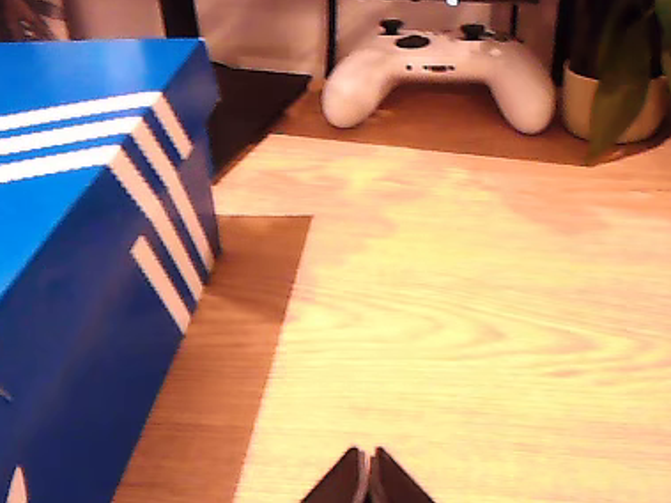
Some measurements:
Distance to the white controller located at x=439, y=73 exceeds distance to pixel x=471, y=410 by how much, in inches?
9.6
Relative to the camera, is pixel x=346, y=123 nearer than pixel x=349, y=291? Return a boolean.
false
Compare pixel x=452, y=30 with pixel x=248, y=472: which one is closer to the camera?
pixel x=248, y=472
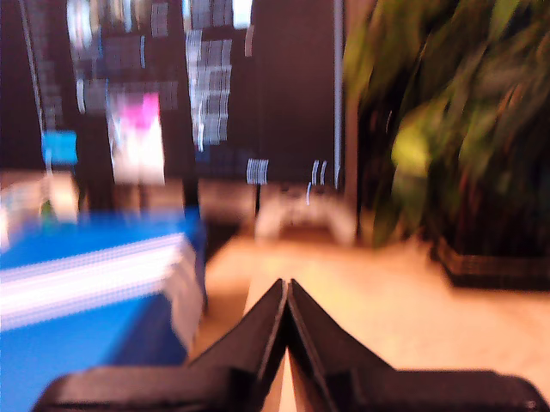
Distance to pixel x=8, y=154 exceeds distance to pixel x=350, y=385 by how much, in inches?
21.9
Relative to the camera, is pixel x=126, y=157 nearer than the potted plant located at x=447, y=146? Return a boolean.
false
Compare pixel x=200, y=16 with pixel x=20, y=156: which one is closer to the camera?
pixel x=200, y=16
